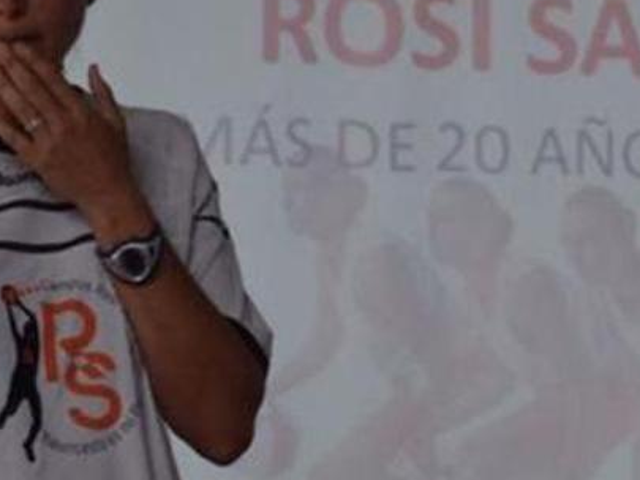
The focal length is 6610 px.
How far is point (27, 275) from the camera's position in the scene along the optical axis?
4.22m

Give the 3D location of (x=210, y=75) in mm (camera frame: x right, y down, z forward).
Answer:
(-136, -206, 8270)

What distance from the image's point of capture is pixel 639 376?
8.46m

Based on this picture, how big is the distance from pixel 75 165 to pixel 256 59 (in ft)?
13.5

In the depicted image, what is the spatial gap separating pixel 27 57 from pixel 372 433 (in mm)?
4083

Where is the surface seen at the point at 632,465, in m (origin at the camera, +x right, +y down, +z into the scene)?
(0.40, 0.29, 8.43)

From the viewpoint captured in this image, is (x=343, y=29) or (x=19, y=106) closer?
(x=19, y=106)

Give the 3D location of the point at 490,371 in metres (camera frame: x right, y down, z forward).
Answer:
(0.22, 0.17, 8.41)

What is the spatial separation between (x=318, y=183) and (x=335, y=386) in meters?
0.26

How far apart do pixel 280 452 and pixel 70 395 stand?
4.12 m

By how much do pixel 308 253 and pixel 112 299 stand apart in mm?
4118

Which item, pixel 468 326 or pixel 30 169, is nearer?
pixel 30 169

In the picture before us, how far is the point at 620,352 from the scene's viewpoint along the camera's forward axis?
846cm

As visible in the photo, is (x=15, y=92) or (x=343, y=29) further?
(x=343, y=29)

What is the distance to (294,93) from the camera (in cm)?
835

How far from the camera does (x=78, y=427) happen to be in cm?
417

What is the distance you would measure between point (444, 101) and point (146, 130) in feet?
13.0

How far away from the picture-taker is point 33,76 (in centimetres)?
426

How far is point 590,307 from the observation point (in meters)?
8.46

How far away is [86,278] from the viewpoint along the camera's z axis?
13.9ft

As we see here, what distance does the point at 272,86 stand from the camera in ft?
27.3
